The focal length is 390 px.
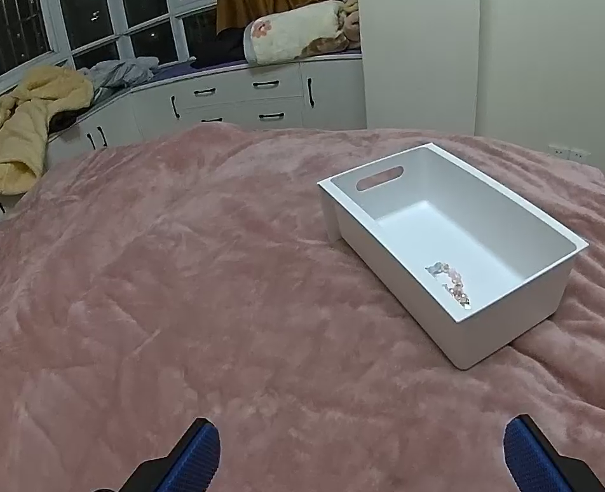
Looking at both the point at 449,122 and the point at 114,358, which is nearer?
the point at 114,358

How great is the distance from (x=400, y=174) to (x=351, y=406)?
1.146 feet

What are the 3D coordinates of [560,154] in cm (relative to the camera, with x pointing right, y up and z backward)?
(92.6, 38.6, -119.3)

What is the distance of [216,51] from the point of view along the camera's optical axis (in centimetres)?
181.2

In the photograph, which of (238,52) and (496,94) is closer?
(496,94)

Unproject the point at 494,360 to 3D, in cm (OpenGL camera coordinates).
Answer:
(19.5, -11.2, -34.8)

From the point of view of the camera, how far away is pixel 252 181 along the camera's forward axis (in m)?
0.72

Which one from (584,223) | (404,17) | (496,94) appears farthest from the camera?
(496,94)

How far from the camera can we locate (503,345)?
14.14 inches

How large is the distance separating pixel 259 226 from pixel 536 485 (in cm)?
55.3

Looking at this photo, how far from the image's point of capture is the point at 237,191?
0.69 m

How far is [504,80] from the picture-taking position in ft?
3.69

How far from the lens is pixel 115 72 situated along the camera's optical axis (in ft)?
6.23

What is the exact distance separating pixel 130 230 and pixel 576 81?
1376mm

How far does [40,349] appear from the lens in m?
0.45

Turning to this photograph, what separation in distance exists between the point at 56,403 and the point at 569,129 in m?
1.58

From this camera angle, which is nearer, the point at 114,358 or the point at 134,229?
the point at 114,358

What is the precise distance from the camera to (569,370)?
0.31m

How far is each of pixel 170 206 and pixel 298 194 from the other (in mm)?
240

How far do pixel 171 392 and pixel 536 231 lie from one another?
17.42 inches

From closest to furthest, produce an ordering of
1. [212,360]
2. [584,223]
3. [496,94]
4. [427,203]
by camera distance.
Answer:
[212,360]
[584,223]
[427,203]
[496,94]

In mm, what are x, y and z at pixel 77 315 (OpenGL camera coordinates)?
(-329, -84, -491)

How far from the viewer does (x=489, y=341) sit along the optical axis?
13.30 inches
